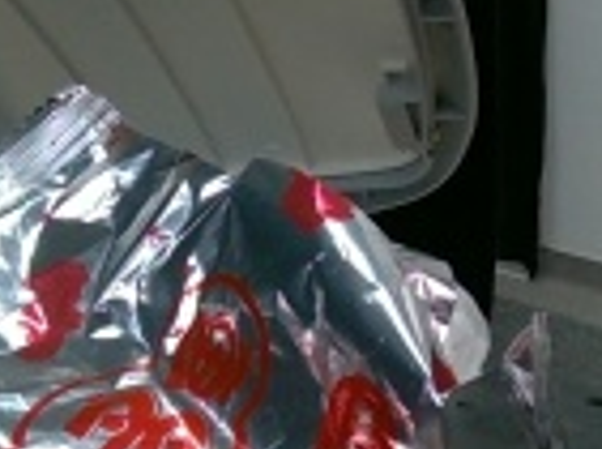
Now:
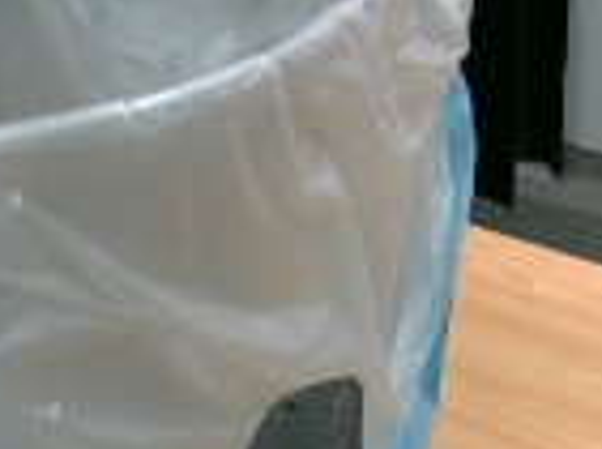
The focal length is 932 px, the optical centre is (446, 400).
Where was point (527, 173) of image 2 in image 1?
[505, 273]
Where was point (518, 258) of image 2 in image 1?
hidden
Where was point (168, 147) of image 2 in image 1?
out of view
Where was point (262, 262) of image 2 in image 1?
out of view
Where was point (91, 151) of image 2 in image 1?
out of view
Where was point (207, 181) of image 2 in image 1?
out of view
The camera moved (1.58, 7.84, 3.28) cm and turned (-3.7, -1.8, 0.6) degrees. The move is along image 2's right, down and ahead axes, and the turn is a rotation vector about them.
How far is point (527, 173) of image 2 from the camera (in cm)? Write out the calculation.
Match in image 1: (505, 273)
Lens distortion: small
Corrected for the turn = (505, 273) rotated by (3.7, 1.8, -0.6) degrees = (534, 210)
Parallax in y = 210 - 173 = 37 px
Pixels from centre = 210 - 400 = -190 px
Depth = (focal length · move down - pixels from centre · move ahead) / parallax = (932 · 7.84 - (-190) · 3.28) / 37 = (7306.88 - (-623.2)) / 37 = 7930.08 / 37 = 214.3 cm
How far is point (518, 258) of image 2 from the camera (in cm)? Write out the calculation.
Match in image 1: hidden, so can't triangulate
Depth by eye ≈ 58.6 cm
